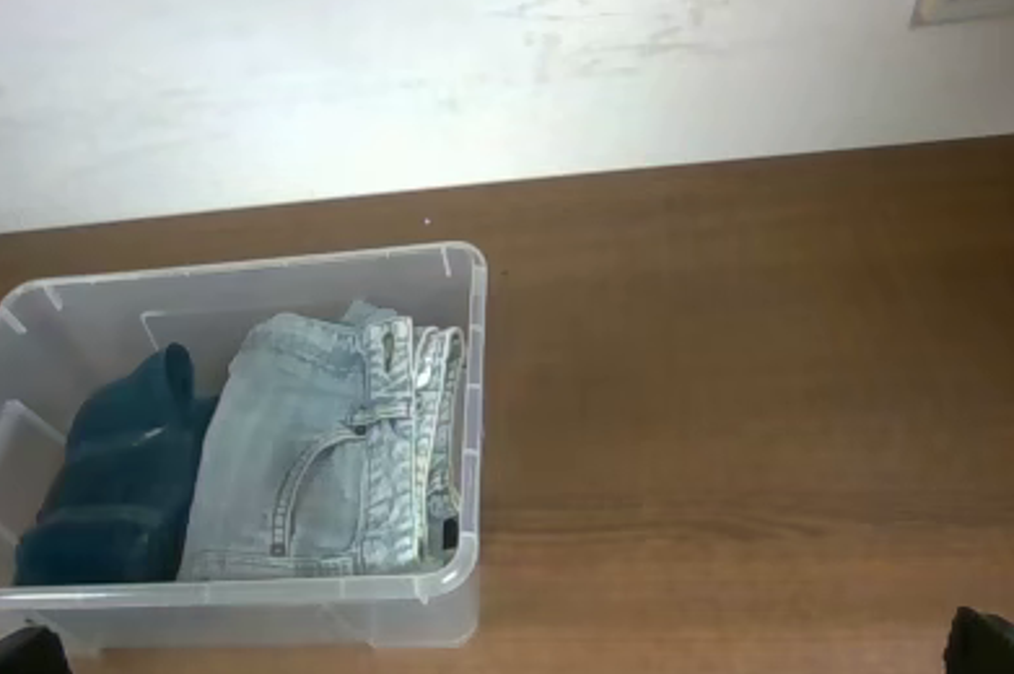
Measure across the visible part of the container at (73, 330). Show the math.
Actual size ≈ 28.4 cm
Edges: (172, 271), (178, 645)
Size in pixels = sqrt((178 - 172)^2 + (645 - 271)^2) = 374 px
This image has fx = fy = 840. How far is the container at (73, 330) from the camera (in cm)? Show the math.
Depth = focal length * actual size / size in pixels = 840 * 28.4 / 374 = 63.8 cm
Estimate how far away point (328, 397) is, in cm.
61.4
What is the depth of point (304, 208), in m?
0.907
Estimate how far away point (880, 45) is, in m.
0.754
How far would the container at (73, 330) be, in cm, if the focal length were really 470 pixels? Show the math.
Depth = focal length * actual size / size in pixels = 470 * 28.4 / 374 = 35.7 cm
